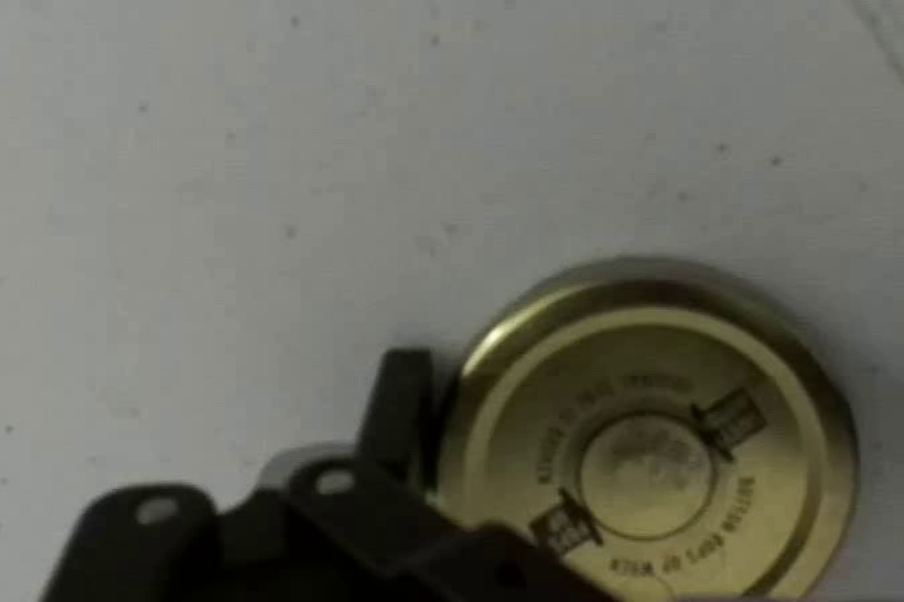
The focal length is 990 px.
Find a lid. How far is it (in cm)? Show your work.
Location: (647, 476)
Endpoints: (460, 390), (856, 495)
Size in pixels = √((856 − 460)² + (495 − 390)²) = 410 px
Physical size ≈ 6.6 cm
Distance = focal length × physical size ÷ size in pixels = 990 × 6.6 ÷ 410 = 15.9 cm
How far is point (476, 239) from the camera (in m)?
0.152
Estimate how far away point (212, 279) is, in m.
0.153
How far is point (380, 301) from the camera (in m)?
0.154
